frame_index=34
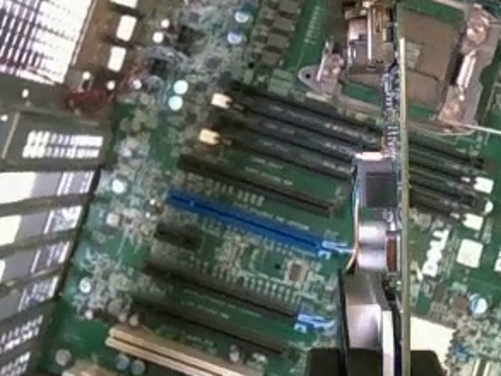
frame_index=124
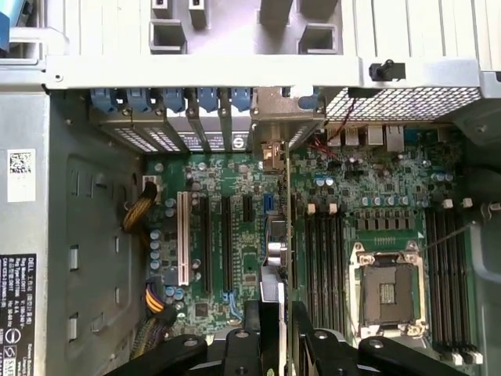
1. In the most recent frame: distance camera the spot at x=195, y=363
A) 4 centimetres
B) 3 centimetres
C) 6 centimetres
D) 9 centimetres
D
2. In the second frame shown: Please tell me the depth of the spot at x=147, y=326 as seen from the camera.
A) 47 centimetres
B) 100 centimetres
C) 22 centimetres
C
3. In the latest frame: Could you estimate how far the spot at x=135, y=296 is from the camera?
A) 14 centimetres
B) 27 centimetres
B
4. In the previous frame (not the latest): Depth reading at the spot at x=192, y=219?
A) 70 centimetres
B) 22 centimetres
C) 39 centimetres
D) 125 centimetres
C
